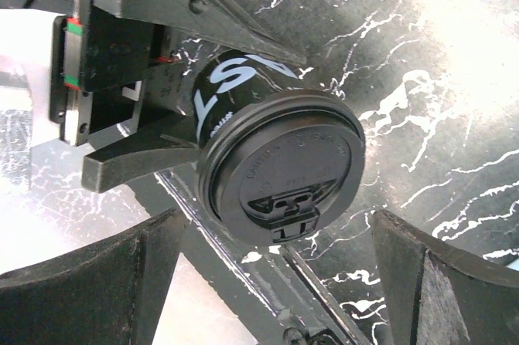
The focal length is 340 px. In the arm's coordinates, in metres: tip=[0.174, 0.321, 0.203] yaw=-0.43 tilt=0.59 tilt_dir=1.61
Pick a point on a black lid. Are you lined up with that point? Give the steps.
Black lid: pixel (281, 160)
Spot straight below the gripper: (289, 195)
Offset right in the image ≈ 0.000 m
Offset up in the image ≈ 0.022 m
Image right, in the arm's axes = (cos(yaw), sin(yaw)) = (cos(-0.43), sin(-0.43)) = (0.909, -0.417)
Image up, in the arm's axes = (-sin(yaw), cos(yaw)) = (0.417, 0.909)
Move = offset right × image right + offset up × image up = 0.000 × (0.909, -0.417) + 0.022 × (0.417, 0.909) = (0.009, 0.020) m
Target = tip + move = (0.174, 0.321) + (0.009, 0.020) = (0.183, 0.341) m
Length of the move = √(0.009² + 0.020²) = 0.022 m
Lined up (within 0.02 m)? 0.022 ≥ 0.02, so no
